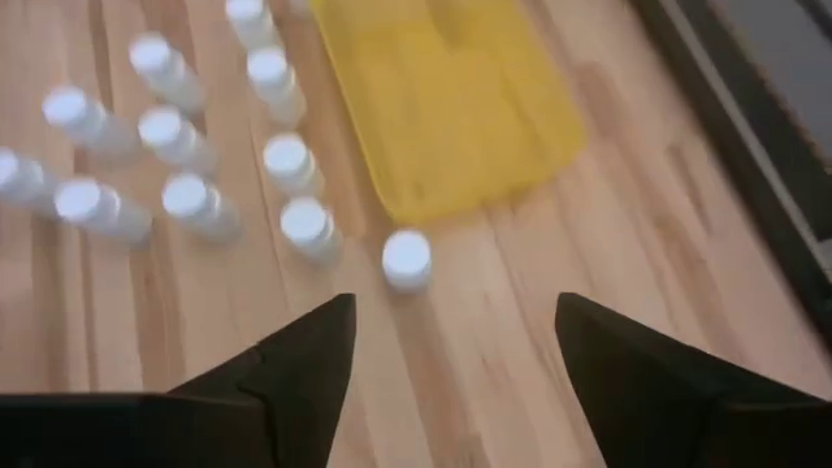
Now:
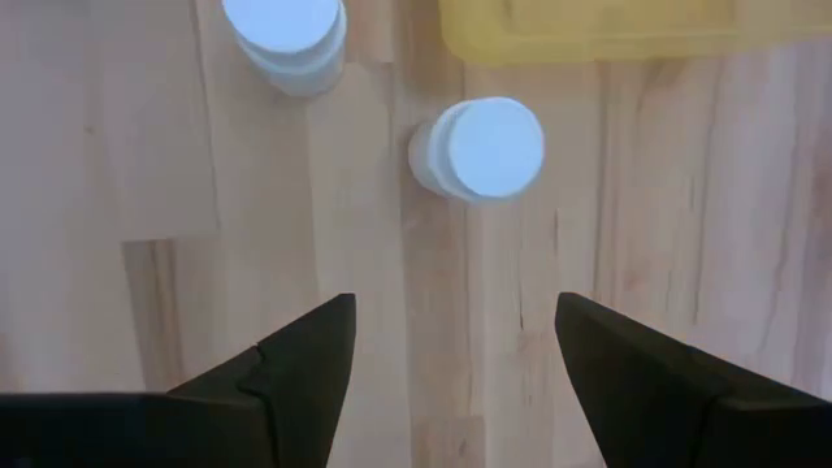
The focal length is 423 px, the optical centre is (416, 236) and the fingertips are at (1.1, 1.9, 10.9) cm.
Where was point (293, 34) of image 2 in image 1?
[310, 230]
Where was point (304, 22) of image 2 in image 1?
[314, 224]
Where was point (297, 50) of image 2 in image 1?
[313, 237]
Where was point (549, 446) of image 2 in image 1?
[538, 451]
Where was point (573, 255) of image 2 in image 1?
[505, 312]
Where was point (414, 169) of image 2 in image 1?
[388, 283]
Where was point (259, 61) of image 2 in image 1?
[301, 250]
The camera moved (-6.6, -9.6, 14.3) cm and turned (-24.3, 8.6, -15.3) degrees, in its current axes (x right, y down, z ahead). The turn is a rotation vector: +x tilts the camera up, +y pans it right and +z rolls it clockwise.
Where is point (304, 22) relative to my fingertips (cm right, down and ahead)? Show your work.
In image 1: (314, 224)
Lens distortion: small
Without the rotation = (314, 224) rotated by (24.3, -8.6, 15.3) degrees = (260, -17)
Parallax in x = 260 - 304 = -44 px
Pixels from centre = 260 - 416 = -156 px
Depth = (focal length · move right - pixels from centre · move ahead) / parallax = (423 · (-6.6) - (-156) · 14.3) / (-44) = (-2791.8 - (-2230.8)) / (-44) = -561 / (-44) = 12.8 cm
Right of the camera = (x - centre x) · depth / focal length = (304 - 416) · 12.8 / 423 = -3.4 cm
Down from the camera = (y - centre y) · depth / focal length = (22 - 236) · 12.8 / 423 = -6.5 cm
From the fingertips = (right, down, depth) - fingertips = (-3.4, -6.5, 12.8) - (1.1, 1.9, 10.9) = (-4.5, -8.4, 1.9) cm
If I closed now, would that point be between the fingertips? no
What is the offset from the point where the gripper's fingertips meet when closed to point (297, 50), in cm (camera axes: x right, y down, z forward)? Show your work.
In image 1: (313, 237)
Lens distortion: small
Without the rotation = (313, 237) rotated by (24.3, -8.6, 15.3) degrees = (257, 0)
Parallax in y = 0 - 50 = -50 px
Pixels from centre = 0 - 236 = -236 px
Depth = (focal length · move down - pixels from centre · move ahead) / parallax = (423 · (-9.6) - (-236) · 14.3) / (-50) = (-4060.8 - (-3374.8)) / (-50) = -686 / (-50) = 13.7 cm
Right of the camera = (x - centre x) · depth / focal length = (297 - 416) · 13.7 / 423 = -3.9 cm
Down from the camera = (y - centre y) · depth / focal length = (50 - 236) · 13.7 / 423 = -6.0 cm
From the fingertips = (right, down, depth) - fingertips = (-3.9, -6.0, 13.7) - (1.1, 1.9, 10.9) = (-5.0, -7.9, 2.8) cm
If I closed now, would that point be between the fingertips? no
